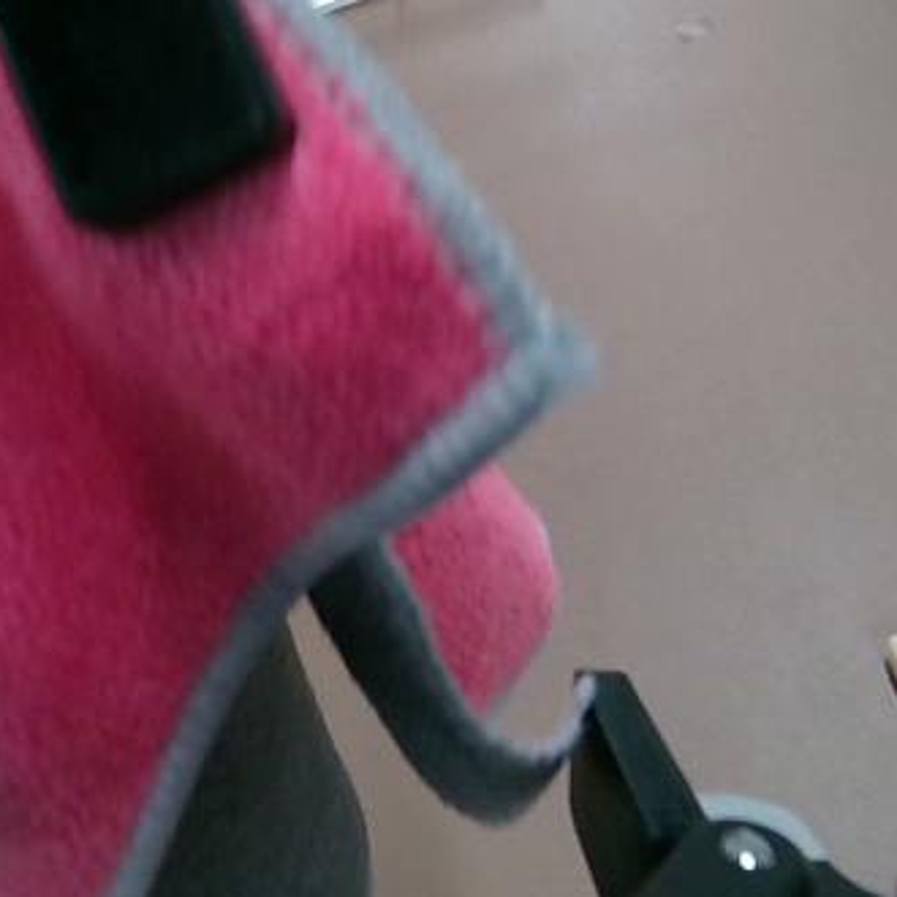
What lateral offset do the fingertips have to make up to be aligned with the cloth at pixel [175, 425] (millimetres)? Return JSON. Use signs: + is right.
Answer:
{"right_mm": -8}
